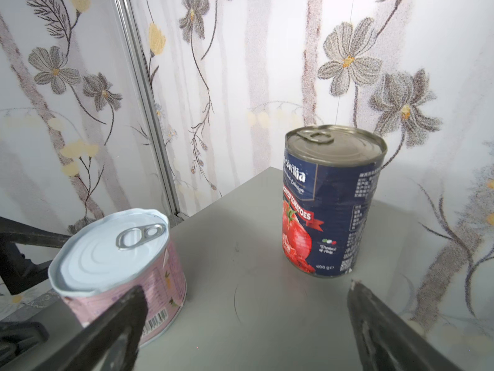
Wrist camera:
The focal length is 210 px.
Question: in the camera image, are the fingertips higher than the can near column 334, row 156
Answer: no

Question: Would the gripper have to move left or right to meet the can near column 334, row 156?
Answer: right

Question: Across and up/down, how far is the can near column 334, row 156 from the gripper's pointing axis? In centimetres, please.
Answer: right: 6.3 cm / up: 3.4 cm

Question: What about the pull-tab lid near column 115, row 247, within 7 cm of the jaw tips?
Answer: no

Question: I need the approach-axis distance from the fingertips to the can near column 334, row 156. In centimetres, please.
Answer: 7.4 cm

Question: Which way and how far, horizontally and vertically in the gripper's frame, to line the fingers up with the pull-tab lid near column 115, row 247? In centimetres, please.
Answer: left: 9.2 cm / down: 2.1 cm

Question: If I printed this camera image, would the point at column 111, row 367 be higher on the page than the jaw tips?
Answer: no

